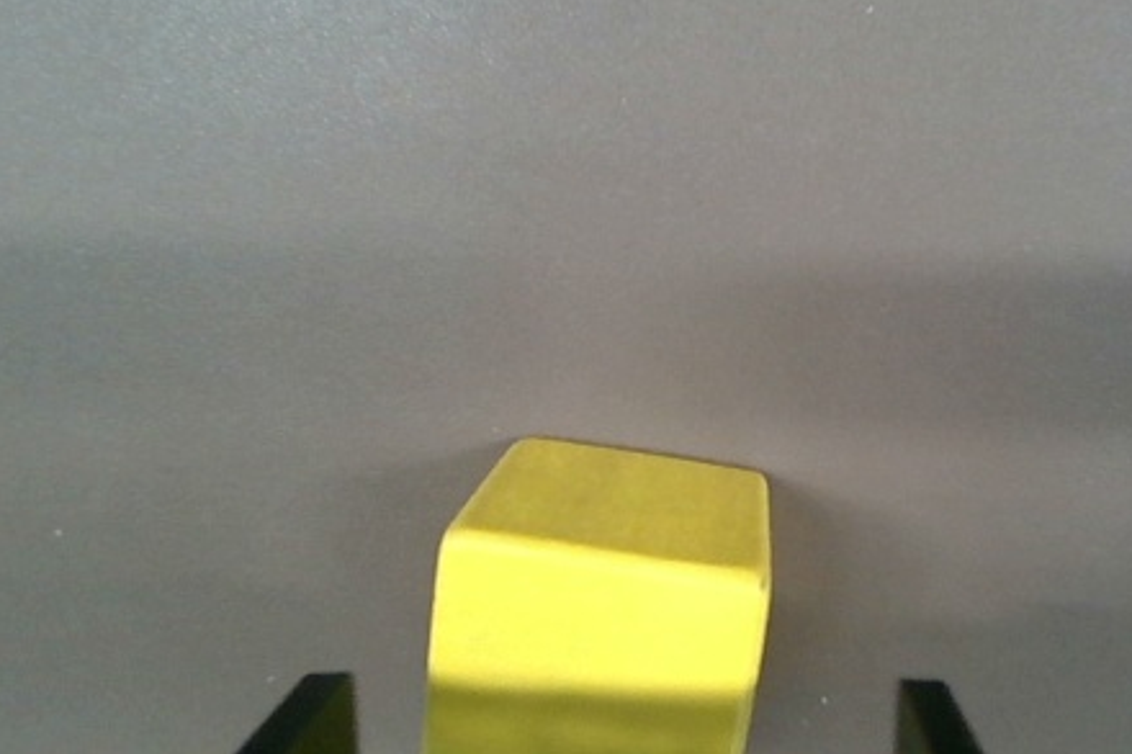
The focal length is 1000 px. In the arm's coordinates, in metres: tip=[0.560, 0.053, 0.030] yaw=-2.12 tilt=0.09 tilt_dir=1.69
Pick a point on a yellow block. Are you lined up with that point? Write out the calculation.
Yellow block: pixel (600, 603)
Spot straight below the gripper: (635, 711)
Gap right in the picture: about -0.003 m
Gap up in the picture: about 0.024 m
Picture right, in the arm's axes = (cos(yaw), sin(yaw)) = (cos(-2.12), sin(-2.12)) = (-0.522, -0.853)
Picture up, in the arm's axes = (-sin(yaw), cos(yaw)) = (0.853, -0.522)
Move = gap right * picture right + gap up * picture up = -0.003 * (-0.522, -0.853) + 0.024 * (0.853, -0.522) = (0.022, -0.010) m
Goal = tip + move = (0.560, 0.053) + (0.022, -0.010) = (0.582, 0.043) m
Length of the move = sqrt(0.022^2 + (-0.010)^2) = 0.024 m
Lined up (within 0.02 m)? 0.024 >= 0.02, so no
